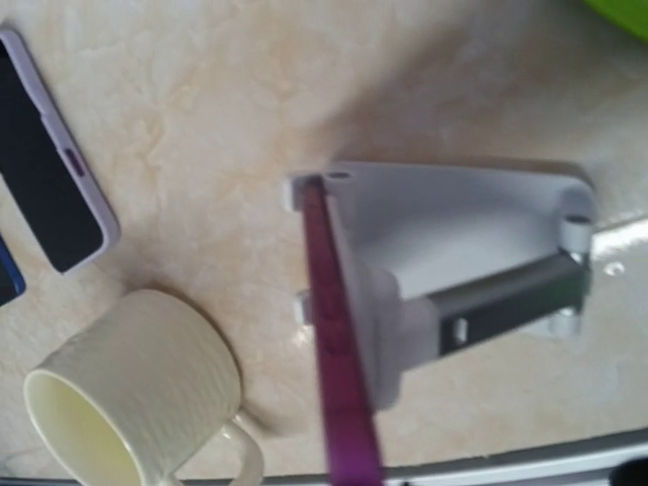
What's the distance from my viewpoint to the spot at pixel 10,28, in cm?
27.6 centimetres
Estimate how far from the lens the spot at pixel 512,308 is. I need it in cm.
14.9 centimetres
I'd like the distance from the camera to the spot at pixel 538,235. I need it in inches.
7.3 inches
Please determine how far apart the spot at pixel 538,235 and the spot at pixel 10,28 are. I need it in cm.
31.4 centimetres
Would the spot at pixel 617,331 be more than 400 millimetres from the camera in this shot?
no
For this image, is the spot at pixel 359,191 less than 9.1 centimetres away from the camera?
no
